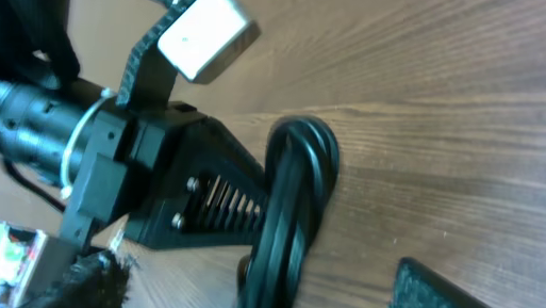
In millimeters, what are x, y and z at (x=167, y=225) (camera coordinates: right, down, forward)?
(-52, 35, 168)

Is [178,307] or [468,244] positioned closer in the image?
[468,244]

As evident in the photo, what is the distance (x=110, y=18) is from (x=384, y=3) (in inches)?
29.39

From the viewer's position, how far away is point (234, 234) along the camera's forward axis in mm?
178

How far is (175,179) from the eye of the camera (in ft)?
0.54

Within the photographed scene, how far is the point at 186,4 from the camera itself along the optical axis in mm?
152

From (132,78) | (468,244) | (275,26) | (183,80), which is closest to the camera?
(132,78)

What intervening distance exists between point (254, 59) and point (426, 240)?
1.557 feet

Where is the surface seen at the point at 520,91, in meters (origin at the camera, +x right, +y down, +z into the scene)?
(0.183, -0.047, 0.257)

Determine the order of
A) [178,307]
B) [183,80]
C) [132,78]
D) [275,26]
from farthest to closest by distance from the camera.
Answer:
[183,80] > [275,26] > [178,307] > [132,78]

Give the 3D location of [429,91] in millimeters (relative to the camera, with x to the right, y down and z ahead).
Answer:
(144, -58, 319)

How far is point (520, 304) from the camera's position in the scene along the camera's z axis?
0.21 meters

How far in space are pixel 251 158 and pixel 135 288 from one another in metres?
0.63

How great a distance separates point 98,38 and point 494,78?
0.89 m

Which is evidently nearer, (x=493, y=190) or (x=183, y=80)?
(x=493, y=190)

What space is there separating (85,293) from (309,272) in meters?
0.31

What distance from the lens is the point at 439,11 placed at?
344 millimetres

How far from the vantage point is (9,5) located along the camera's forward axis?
0.14m

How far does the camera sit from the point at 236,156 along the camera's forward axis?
7.17 inches

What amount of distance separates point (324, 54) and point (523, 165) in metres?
0.29

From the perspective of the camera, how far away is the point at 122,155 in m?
0.14

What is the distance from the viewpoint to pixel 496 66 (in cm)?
27.8
